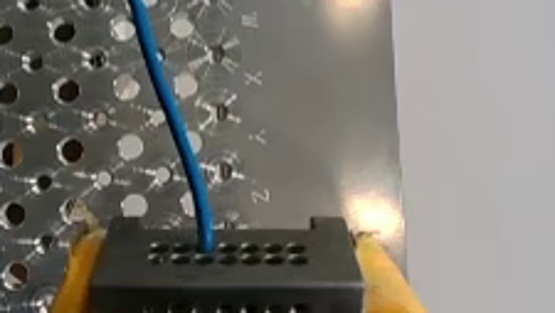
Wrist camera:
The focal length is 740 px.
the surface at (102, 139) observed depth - 24 centimetres
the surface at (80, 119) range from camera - 24 centimetres
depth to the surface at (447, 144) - 27 centimetres
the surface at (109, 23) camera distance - 25 centimetres
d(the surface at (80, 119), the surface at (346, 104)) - 9 centimetres
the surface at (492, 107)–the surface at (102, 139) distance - 14 centimetres
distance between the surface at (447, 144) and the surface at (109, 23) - 13 centimetres
